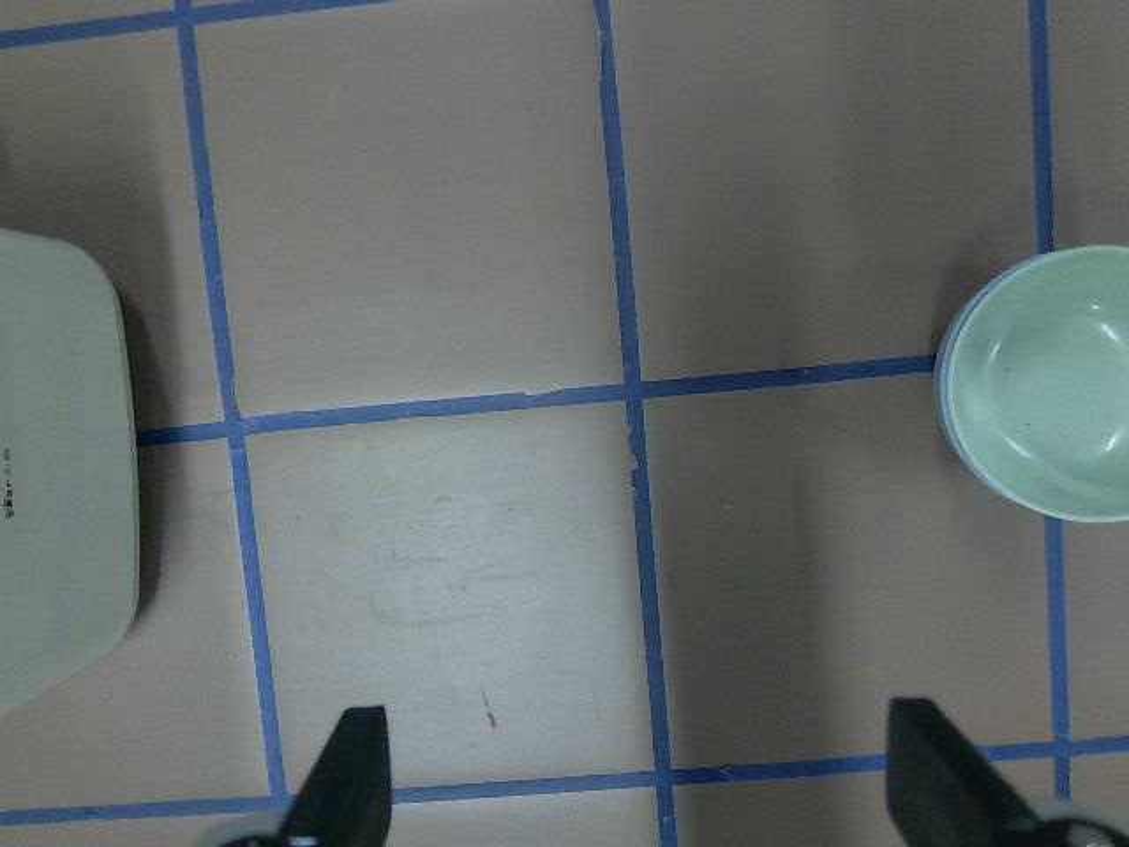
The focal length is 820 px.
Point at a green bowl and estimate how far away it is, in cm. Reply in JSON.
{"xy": [1032, 360], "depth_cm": 46.3}
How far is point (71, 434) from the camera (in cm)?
41.8
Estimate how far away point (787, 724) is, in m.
0.495
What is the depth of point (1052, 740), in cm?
49.0
